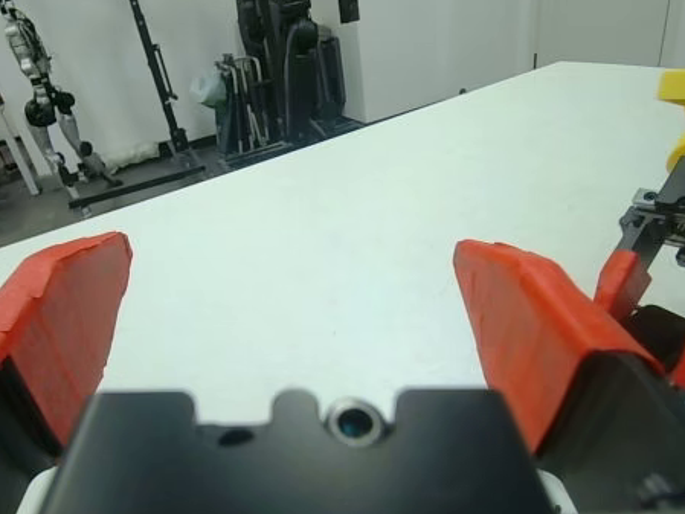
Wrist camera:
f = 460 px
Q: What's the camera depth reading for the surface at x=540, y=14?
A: Around 320.1 cm
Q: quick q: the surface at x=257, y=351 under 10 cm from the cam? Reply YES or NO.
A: NO
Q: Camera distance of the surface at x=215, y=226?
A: Around 51.2 cm
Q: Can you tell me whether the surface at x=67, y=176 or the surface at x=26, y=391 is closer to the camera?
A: The surface at x=26, y=391
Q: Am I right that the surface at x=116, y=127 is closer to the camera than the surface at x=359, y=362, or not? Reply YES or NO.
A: NO
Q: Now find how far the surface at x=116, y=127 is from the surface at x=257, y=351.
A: Around 347.9 cm
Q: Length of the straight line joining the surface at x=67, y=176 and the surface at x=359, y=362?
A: Around 335.2 cm
